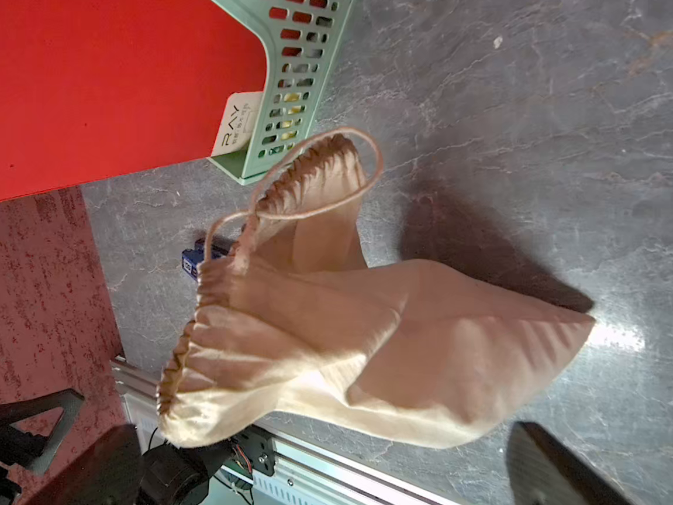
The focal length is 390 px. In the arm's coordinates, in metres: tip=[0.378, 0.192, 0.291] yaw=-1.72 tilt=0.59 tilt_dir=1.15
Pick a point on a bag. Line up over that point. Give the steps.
Bag: pixel (404, 351)
Spot straight below the gripper: (509, 195)
Gap right in the picture ≈ -0.029 m
Gap up in the picture ≈ -0.069 m
Picture right, in the arm's axes = (cos(yaw), sin(yaw)) = (cos(-1.72), sin(-1.72)) = (-0.149, -0.989)
Picture up, in the arm's axes = (-sin(yaw), cos(yaw)) = (0.989, -0.149)
Move = gap right × picture right + gap up × picture up = -0.029 × (-0.149, -0.989) + (-0.069) × (0.989, -0.149) = (-0.064, 0.039) m
New position = tip + move = (0.378, 0.192) + (-0.064, 0.039) = (0.314, 0.231) m
Length of the move = √((-0.064)² + 0.039²) = 0.075 m
Lined up to begin with (within 0.02 m)? 0.075 ≥ 0.02, so no
